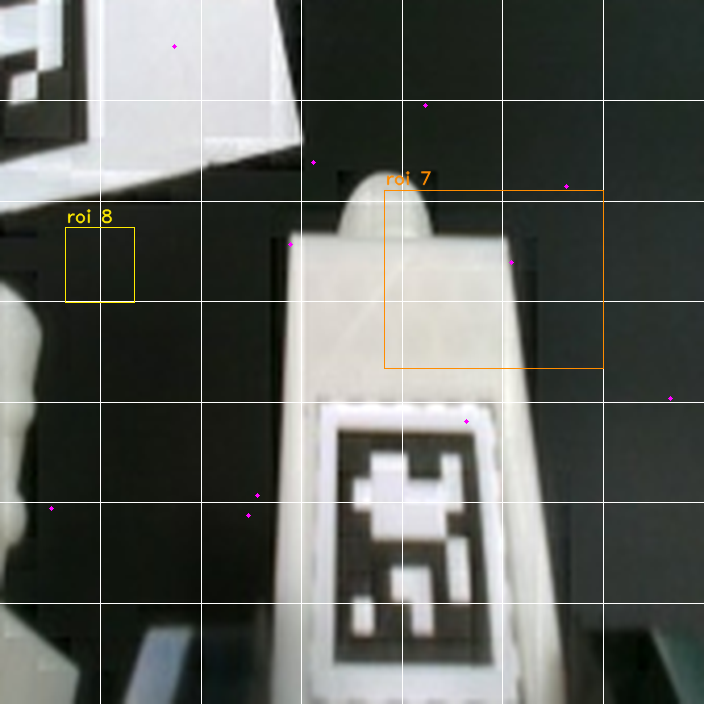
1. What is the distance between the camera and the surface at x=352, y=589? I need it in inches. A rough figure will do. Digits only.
3
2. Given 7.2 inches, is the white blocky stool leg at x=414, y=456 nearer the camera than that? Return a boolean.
true
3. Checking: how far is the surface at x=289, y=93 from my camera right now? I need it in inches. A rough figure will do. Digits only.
7
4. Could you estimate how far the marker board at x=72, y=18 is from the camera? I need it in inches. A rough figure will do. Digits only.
7
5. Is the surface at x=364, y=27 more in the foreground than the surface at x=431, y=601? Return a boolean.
false
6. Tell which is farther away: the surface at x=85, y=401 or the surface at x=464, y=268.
surface at x=85, y=401
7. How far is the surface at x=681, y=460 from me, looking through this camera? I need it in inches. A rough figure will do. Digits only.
5
